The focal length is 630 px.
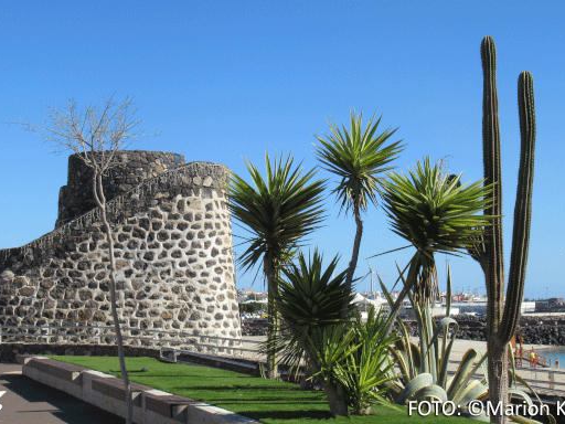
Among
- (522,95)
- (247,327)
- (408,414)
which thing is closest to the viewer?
(408,414)

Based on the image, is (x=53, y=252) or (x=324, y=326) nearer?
(x=324, y=326)

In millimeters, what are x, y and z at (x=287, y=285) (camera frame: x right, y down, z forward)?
(58, 870, 7461)

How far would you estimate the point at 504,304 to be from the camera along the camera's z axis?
8.57 metres

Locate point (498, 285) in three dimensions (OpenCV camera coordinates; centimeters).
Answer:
(297, 101, 874)

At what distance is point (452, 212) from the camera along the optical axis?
7.12 meters

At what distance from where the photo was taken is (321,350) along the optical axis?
7.13 metres

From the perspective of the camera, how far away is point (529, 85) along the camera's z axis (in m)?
8.73

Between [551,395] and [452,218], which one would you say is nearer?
[452,218]

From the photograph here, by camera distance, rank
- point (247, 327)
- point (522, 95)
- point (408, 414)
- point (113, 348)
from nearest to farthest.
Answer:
1. point (408, 414)
2. point (522, 95)
3. point (113, 348)
4. point (247, 327)

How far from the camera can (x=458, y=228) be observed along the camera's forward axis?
7.23m

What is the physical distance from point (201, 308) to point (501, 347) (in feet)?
31.5

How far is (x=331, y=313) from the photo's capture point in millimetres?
7395

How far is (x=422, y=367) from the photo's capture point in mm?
9178

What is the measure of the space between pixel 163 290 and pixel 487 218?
10.8m

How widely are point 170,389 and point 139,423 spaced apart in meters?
0.62

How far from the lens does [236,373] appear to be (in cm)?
1095

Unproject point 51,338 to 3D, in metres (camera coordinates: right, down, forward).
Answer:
(-5.87, 3.21, 15.84)

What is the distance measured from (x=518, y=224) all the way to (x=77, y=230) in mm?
11679

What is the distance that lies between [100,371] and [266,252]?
14.6 feet

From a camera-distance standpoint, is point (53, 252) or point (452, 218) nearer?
point (452, 218)

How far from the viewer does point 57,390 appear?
440 inches

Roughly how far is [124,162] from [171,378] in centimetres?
935
